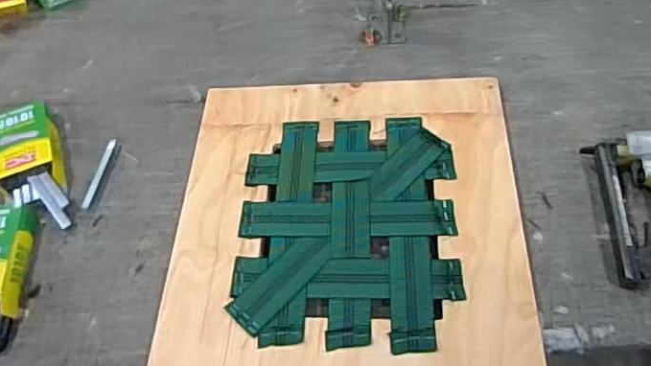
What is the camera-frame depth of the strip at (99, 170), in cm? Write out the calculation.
Edges: (116, 139), (84, 210)
True size across the view: about 9.9 cm
Size in the image = sqrt((116 - 84)^2 + (210 - 139)^2) = 78 px
Focal length: about 580 px
Depth = focal length * true size / size in the image = 580 * 9.9 / 78 = 73.6 cm
